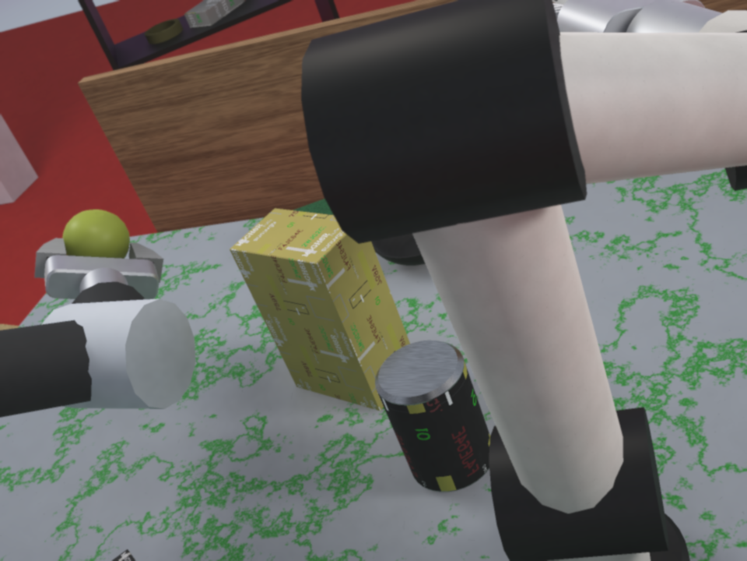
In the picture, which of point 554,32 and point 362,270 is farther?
point 362,270

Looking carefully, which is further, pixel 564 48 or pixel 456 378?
pixel 456 378

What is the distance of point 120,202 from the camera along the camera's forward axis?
127.61 inches

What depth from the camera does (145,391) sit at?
2.561ft

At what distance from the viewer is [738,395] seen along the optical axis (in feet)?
2.451

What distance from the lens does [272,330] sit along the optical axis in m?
0.893

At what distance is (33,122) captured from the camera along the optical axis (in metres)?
4.341

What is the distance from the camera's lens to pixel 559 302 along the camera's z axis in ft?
1.394

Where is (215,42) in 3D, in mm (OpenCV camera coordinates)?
(-772, -1159, 4455)

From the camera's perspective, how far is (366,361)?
0.843 metres

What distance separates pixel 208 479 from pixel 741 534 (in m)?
0.474

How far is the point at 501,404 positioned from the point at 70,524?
0.564 metres

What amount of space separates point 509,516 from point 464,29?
1.065ft

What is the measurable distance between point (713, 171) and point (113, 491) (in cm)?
72.4

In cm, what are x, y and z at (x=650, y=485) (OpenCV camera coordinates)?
(16.1, 11.9, 53.2)

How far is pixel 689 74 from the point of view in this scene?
0.411 m

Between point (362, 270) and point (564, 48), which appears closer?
point (564, 48)
